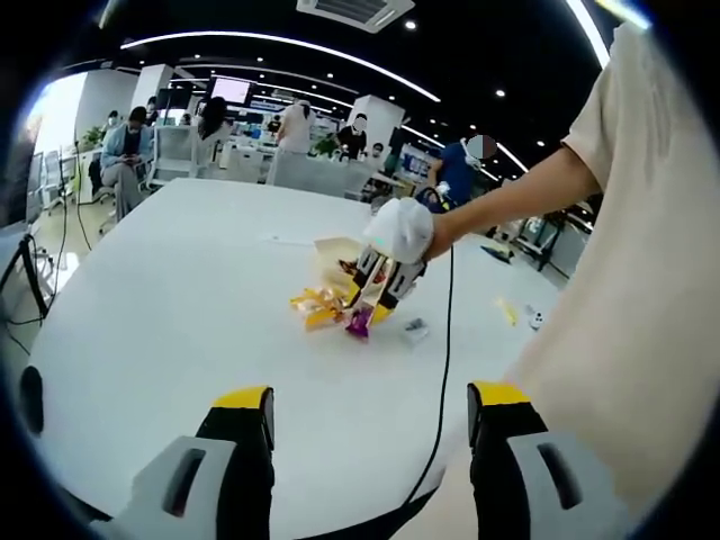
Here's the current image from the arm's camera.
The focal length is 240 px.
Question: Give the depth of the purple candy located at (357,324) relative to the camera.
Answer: Around 38.1 cm.

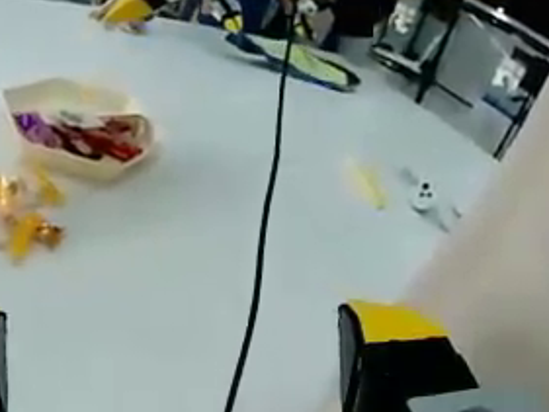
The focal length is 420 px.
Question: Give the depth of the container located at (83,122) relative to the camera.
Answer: Around 48.1 cm.

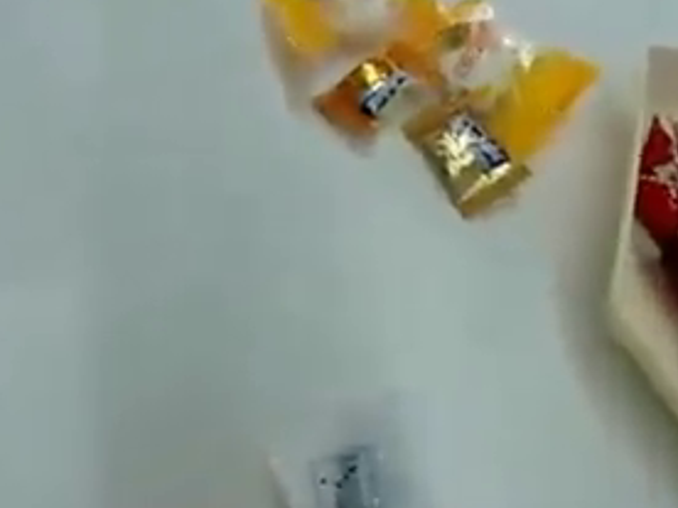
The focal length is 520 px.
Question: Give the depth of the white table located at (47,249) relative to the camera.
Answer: Around 16.5 cm.

